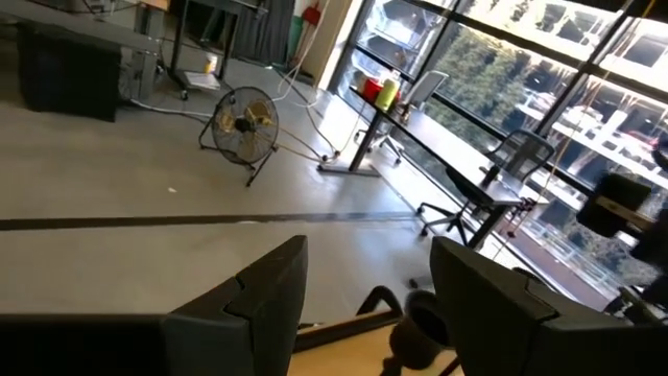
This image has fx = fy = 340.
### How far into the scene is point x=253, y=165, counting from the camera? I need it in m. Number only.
2.68

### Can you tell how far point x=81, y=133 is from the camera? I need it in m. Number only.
2.21

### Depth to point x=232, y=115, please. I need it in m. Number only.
2.54

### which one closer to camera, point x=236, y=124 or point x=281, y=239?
point x=281, y=239

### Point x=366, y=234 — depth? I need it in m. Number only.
2.63

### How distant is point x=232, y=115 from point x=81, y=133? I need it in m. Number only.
0.97

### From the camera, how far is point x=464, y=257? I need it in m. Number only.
0.09

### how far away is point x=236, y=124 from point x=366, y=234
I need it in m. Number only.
1.29

